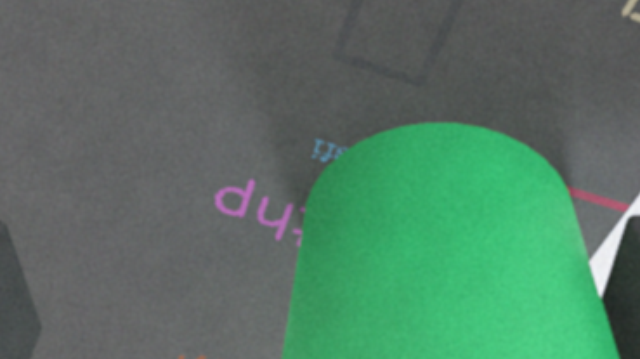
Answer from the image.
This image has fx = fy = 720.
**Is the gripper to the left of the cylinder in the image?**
yes

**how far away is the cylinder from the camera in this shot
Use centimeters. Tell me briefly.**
8.6 centimeters or so.

